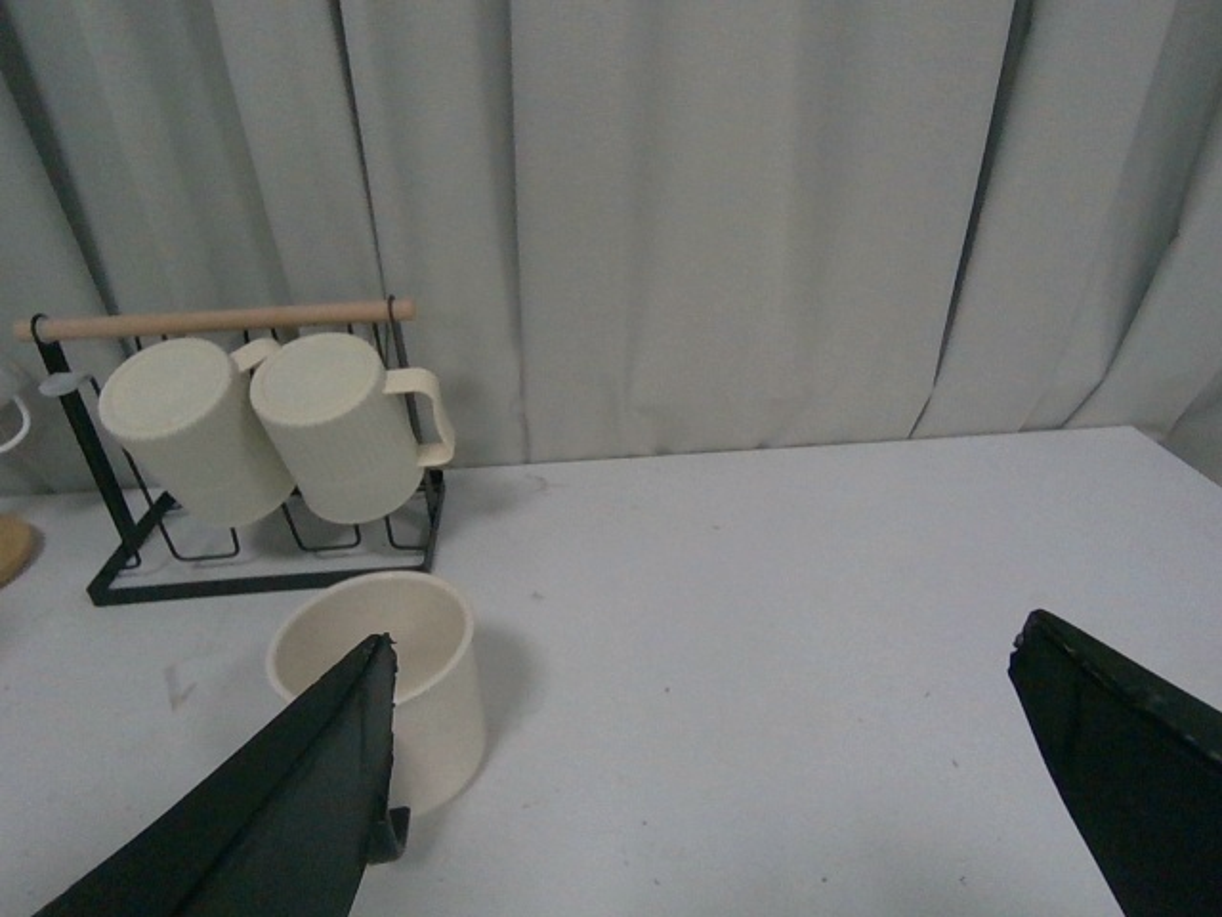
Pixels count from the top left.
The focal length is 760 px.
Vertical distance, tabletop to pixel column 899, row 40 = 31.7 centimetres
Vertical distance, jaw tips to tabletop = 25.9 centimetres
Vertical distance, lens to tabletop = 33.0 centimetres
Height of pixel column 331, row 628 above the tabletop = 7.3 centimetres
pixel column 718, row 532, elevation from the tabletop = 0.0 centimetres
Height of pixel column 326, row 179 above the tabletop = 24.8 centimetres
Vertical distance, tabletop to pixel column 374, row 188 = 24.1 centimetres
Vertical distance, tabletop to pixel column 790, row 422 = 3.1 centimetres
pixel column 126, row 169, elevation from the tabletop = 25.9 centimetres
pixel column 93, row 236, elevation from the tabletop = 21.7 centimetres
